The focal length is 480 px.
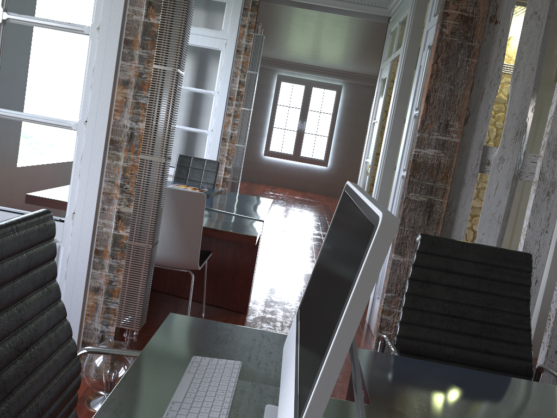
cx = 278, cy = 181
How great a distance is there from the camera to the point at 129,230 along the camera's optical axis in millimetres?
2197

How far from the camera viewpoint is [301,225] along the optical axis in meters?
7.19

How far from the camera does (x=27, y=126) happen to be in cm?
221

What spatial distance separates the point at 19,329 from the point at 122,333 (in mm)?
1915

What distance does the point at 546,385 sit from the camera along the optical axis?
135 cm

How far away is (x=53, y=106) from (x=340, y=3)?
3926 mm

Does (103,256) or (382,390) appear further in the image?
(103,256)

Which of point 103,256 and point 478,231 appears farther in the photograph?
point 103,256

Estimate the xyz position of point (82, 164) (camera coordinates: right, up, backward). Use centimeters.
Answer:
(-89, 8, -219)

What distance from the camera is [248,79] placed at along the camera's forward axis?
5.17m

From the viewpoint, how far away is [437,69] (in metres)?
1.98

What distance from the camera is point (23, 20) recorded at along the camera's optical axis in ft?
7.07

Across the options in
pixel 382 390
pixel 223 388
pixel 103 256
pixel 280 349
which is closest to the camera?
pixel 223 388

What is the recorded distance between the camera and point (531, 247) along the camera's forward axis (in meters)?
2.07

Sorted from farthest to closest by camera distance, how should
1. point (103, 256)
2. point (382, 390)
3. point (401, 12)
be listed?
1. point (401, 12)
2. point (103, 256)
3. point (382, 390)

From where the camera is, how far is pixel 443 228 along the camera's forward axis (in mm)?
2078

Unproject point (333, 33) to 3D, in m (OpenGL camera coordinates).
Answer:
(0.87, 2.37, -7.69)

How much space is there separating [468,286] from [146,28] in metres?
1.68

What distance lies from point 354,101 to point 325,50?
104 inches

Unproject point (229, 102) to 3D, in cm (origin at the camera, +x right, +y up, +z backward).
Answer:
(-53, 86, -523)

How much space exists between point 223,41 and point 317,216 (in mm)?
3994

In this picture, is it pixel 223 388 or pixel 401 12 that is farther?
pixel 401 12

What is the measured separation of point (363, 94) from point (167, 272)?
9.01 m
